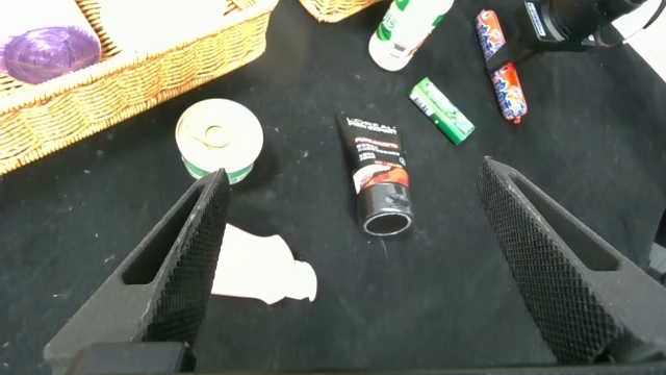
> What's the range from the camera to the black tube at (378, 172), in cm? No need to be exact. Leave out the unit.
29
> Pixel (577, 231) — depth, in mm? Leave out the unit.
90
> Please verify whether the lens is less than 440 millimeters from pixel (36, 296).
yes
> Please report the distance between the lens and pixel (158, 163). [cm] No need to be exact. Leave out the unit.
28
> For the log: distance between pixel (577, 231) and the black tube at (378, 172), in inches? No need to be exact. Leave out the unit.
8
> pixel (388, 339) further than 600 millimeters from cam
no
